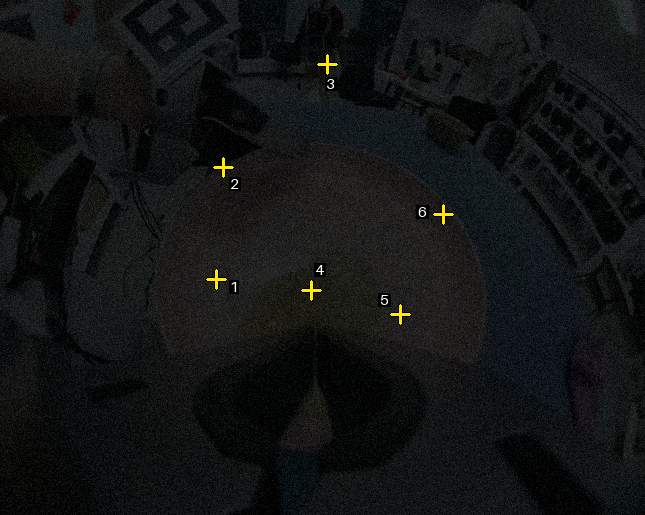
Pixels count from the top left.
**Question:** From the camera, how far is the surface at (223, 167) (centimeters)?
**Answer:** 14.5 cm, roughly.

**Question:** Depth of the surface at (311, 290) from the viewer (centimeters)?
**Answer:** 12.7 cm from the camera.

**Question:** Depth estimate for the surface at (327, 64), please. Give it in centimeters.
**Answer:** Roughly 187.9 cm.

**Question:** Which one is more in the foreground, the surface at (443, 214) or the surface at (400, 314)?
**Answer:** Pretty sure it's the surface at (400, 314).

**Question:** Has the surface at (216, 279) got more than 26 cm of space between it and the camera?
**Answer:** nope

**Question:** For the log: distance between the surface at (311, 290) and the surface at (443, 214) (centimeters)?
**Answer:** Close to 14.8 cm.

